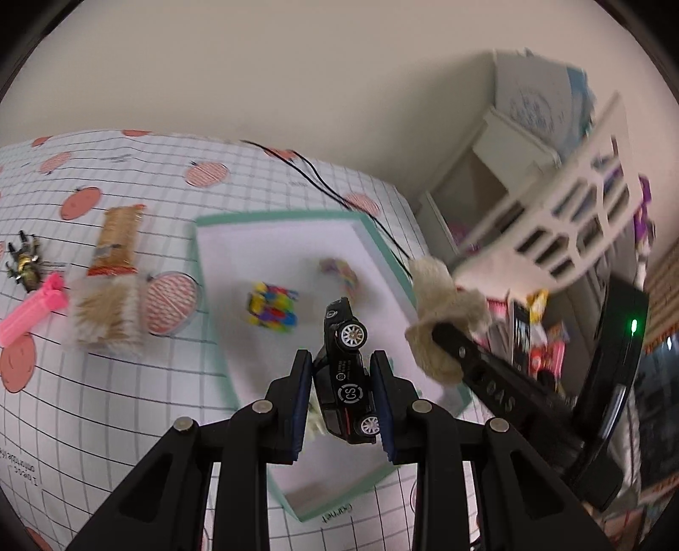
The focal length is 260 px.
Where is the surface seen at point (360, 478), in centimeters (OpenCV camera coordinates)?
(2.0, 16.7, 19.0)

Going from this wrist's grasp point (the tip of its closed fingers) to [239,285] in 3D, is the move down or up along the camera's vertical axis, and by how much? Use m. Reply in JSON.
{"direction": "up", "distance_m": 0.040}

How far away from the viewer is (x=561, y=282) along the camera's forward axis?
1.536 feet

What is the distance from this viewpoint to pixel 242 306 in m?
0.24

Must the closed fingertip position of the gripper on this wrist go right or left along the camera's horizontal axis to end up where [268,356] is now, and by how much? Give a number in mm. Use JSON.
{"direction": "left", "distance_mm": 62}

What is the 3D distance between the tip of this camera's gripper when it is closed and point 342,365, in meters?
0.02

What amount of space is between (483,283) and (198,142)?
0.56 metres

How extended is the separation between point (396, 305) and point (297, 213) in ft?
0.55

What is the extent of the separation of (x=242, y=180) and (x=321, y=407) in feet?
1.11

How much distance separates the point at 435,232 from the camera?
53.4cm

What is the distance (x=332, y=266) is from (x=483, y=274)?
274mm

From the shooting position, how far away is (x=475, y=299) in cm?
18.3

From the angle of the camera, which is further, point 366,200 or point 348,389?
point 366,200

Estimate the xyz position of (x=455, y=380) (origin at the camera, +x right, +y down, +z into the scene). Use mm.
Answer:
(90, 68, 178)

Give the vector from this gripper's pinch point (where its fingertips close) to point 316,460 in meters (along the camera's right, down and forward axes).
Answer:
(-0.018, 0.108, 0.056)

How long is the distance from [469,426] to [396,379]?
3.4 centimetres

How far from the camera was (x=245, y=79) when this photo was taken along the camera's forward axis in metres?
0.32

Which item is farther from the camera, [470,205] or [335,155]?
[470,205]

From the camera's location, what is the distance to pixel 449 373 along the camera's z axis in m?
0.18

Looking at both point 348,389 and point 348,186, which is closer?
point 348,389

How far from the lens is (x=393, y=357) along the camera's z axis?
0.28 metres

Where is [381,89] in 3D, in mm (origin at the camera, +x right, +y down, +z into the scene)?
(81, -378, 375)

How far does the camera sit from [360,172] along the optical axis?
492 millimetres

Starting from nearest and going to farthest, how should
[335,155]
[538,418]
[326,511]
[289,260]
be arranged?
1. [538,418]
2. [326,511]
3. [289,260]
4. [335,155]

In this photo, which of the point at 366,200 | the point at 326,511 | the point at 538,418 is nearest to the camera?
the point at 538,418

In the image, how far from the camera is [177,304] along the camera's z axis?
0.687 feet

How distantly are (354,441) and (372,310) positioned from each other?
20.2 cm
